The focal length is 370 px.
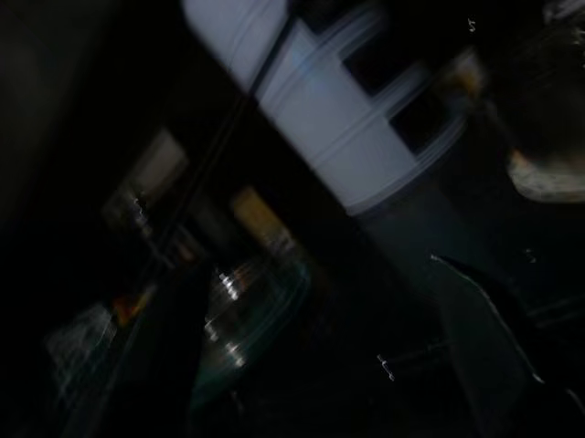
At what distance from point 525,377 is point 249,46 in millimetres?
551

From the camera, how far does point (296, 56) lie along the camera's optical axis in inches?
20.12

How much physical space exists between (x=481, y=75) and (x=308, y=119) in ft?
0.93

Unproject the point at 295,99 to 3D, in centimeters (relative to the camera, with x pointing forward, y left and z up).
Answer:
(54.4, -0.8, 16.8)

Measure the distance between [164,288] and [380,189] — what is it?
0.48 metres

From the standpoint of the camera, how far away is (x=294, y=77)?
0.52 metres

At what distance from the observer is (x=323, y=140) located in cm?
55.2

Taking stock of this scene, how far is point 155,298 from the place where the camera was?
0.265ft

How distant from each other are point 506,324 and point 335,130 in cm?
48.3

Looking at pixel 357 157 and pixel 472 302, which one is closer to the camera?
pixel 472 302

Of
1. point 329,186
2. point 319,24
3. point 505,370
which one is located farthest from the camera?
point 329,186

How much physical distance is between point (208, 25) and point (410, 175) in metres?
0.37

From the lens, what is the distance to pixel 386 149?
0.51 meters

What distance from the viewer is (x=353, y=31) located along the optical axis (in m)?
0.50

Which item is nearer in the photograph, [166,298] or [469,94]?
[166,298]

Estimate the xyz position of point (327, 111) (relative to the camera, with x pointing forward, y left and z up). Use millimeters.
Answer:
(527, -53, 146)

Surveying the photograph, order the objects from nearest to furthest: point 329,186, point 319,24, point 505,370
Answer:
point 505,370 < point 319,24 < point 329,186

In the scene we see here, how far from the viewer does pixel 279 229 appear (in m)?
0.82

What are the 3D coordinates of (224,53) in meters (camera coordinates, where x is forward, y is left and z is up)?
(0.566, 0.101, 0.247)

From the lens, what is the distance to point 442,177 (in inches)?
19.52

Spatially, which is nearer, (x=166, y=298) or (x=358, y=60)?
(x=166, y=298)

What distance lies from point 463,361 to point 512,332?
1.8 centimetres

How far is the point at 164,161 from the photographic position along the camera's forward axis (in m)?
0.90
